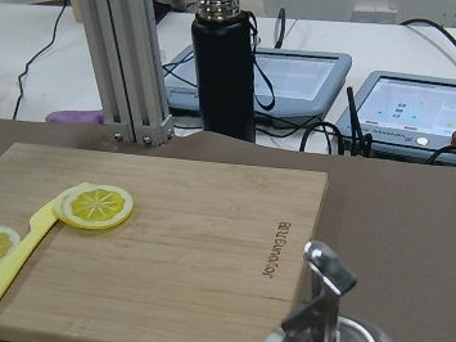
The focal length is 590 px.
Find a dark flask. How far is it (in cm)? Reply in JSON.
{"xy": [221, 30], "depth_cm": 68.8}
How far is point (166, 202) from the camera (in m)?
0.528
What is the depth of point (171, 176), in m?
0.560
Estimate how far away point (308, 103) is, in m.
0.853
